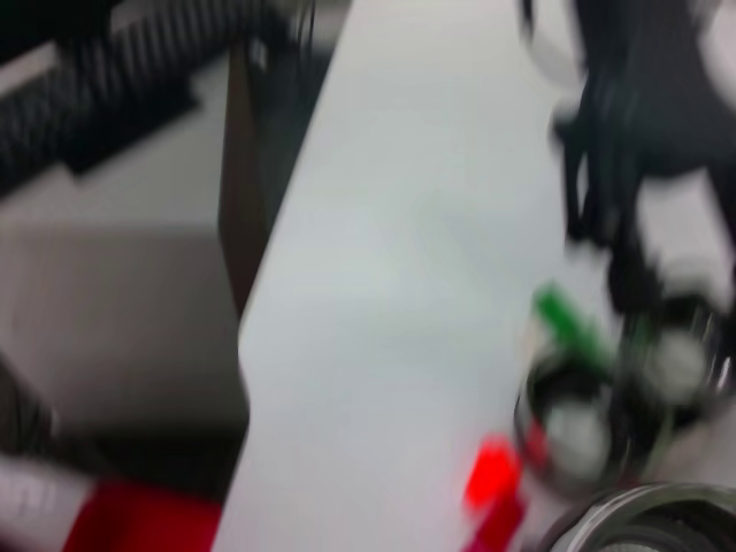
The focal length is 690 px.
Could you figure out which of the surface at 412,185 and the surface at 77,430 is farther away?
The surface at 77,430.
Who's farther from the camera here, the surface at 81,169 or the surface at 390,275?
The surface at 81,169.
What's the camera's distance to the surface at 274,123? (in cm) No need to be exact.
128 centimetres.
Compute the depth of the surface at 652,244 in camera coordinates. (in cm) No need to be exact.
46 centimetres.
please estimate depth for the surface at 235,155
(in cm) No need to be exact.
84 centimetres.
distance from the surface at 77,430 to the surface at 652,244? (in cm) No need to be exact.
100 centimetres.
